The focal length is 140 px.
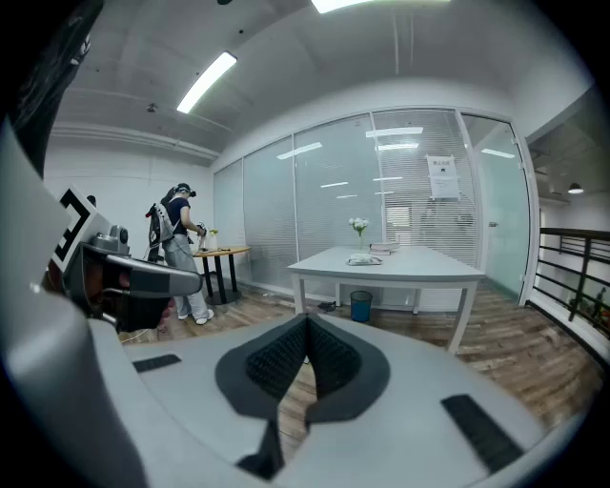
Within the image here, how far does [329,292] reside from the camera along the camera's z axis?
73.04 inches

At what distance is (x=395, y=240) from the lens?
1410 mm

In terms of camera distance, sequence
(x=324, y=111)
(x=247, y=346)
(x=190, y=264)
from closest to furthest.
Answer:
(x=247, y=346) < (x=190, y=264) < (x=324, y=111)

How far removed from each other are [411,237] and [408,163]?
2.657 ft

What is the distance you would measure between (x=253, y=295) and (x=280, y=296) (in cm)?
45.0

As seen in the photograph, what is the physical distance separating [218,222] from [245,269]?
1.273 m

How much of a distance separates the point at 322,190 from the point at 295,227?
61.0 cm

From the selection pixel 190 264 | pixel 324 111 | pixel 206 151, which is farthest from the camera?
pixel 206 151

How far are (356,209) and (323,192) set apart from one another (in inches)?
18.52

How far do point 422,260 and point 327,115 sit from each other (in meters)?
2.085

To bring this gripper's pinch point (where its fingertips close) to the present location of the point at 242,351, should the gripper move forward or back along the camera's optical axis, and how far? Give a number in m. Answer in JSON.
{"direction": "back", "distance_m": 0.054}

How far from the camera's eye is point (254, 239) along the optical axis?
2.375m

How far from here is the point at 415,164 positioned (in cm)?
122.2

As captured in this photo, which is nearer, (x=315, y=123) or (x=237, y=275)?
(x=315, y=123)

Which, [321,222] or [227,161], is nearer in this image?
[321,222]

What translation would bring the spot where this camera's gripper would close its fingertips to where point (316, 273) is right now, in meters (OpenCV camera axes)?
(0.054, 0.103, 0.648)

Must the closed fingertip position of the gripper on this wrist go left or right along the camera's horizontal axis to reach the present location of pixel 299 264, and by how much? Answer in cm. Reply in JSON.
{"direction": "left", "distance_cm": 4.4}

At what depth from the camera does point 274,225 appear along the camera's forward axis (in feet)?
6.985

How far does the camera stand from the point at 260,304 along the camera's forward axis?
6.096 ft

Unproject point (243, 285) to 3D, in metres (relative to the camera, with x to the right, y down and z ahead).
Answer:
(-1.216, 0.788, 2.531)

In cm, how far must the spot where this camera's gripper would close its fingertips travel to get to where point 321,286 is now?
187.4

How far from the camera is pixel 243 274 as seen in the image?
102.87 inches

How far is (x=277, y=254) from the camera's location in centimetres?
215.8

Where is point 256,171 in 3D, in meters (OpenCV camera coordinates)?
(-0.865, -1.232, 2.213)

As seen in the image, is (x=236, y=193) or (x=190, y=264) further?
(x=236, y=193)

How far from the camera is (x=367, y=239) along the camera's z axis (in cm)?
155.4

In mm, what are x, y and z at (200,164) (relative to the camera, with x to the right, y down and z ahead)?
(-2510, -1859, 2658)
